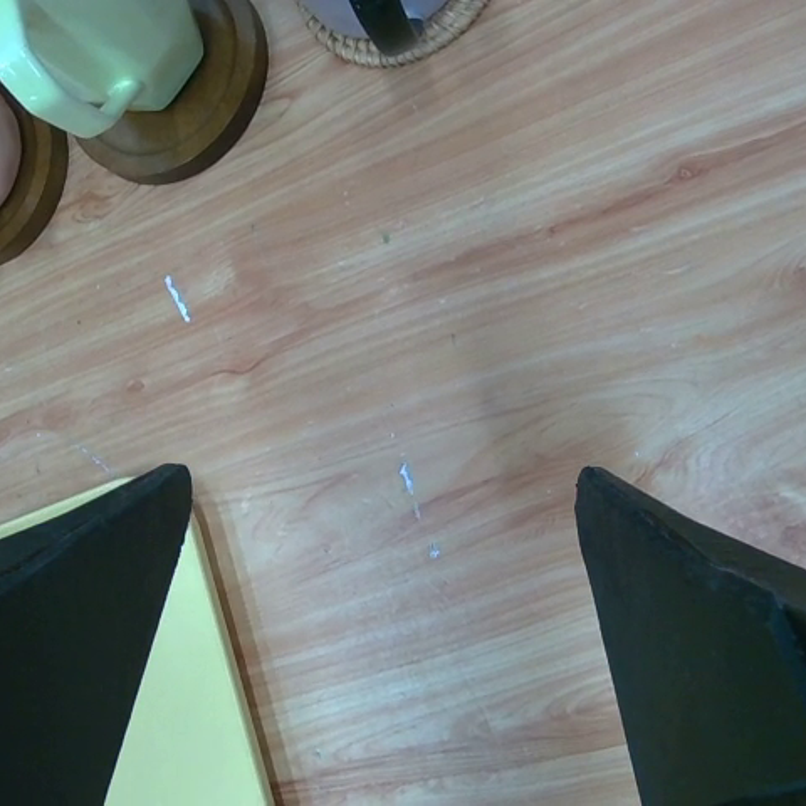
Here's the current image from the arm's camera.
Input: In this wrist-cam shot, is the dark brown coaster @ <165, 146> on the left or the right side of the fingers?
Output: Easy: left.
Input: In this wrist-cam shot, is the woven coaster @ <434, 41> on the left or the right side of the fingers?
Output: Easy: right.
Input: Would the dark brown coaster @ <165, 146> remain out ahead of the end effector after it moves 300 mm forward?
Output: no
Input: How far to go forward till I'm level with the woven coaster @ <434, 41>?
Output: It's 217 mm.
